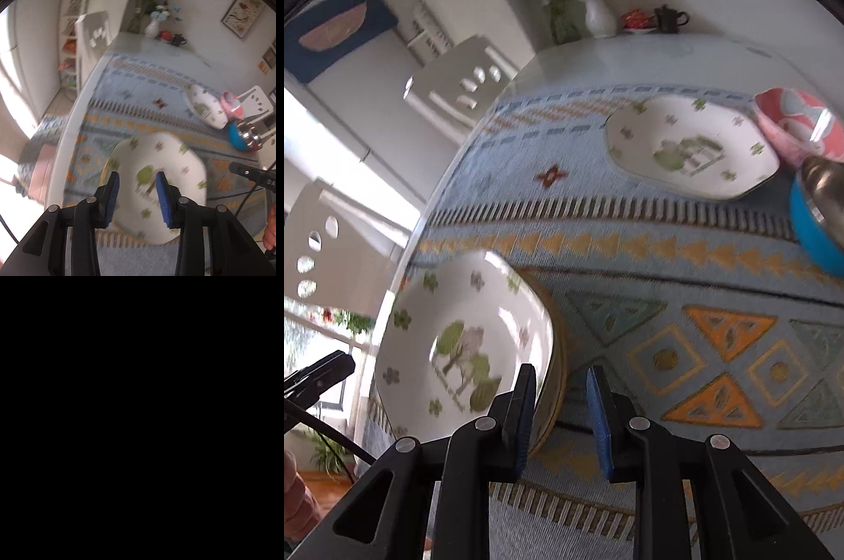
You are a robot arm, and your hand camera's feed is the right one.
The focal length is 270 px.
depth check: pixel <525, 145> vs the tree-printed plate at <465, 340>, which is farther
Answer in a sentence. Between pixel <525, 145> and the tree-printed plate at <465, 340>, the more distant from the lens is pixel <525, 145>.
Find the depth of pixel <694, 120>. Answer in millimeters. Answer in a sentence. From the viewpoint of this photo, pixel <694, 120> is 257 mm away.
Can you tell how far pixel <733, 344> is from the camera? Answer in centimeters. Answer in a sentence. From where the picture was taken, pixel <733, 344> is about 16.8 cm away.
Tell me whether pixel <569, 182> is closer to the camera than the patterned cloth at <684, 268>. nope
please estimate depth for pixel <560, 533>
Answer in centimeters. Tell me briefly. From the lens, pixel <560, 533> is about 13.8 cm away.
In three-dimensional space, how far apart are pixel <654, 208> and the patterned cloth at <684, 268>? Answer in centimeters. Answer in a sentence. Measured in 3D, the distance from pixel <654, 208> to the patterned cloth at <684, 268> is 6.8 cm.
